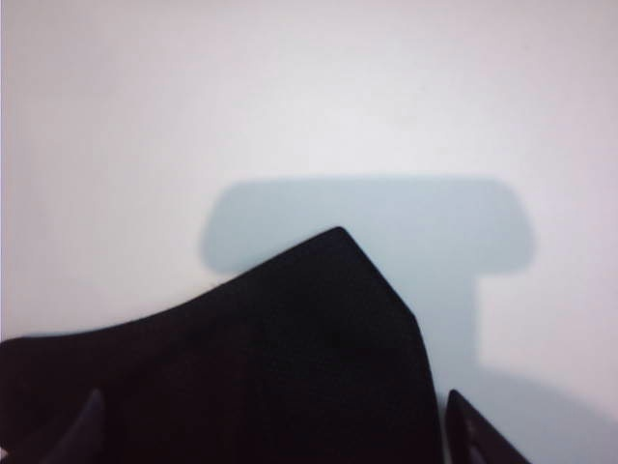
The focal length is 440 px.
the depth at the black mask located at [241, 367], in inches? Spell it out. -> four inches
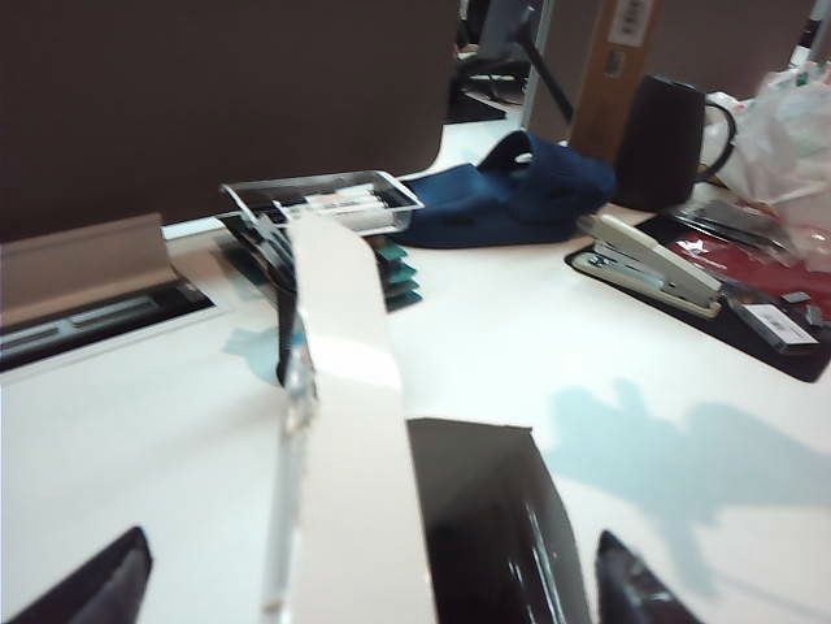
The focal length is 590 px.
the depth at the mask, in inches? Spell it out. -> eight inches
